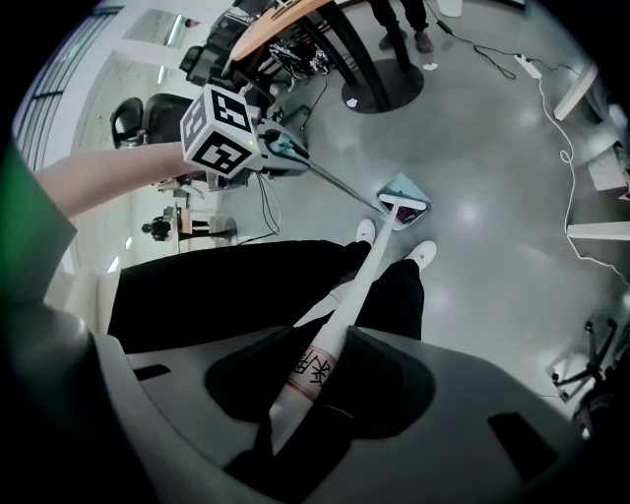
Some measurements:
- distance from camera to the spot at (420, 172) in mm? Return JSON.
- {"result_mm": 639}
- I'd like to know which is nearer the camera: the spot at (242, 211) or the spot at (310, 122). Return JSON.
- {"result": "spot at (310, 122)"}
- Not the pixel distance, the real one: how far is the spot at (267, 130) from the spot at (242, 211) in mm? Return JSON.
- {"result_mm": 1788}
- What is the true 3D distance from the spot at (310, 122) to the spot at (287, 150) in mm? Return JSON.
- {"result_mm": 1206}
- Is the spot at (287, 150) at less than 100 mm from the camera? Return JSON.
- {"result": false}
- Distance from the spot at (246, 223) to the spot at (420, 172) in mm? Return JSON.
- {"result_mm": 1758}
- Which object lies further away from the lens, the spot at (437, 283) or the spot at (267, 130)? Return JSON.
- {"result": "spot at (437, 283)"}
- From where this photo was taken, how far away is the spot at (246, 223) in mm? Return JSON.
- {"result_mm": 1679}
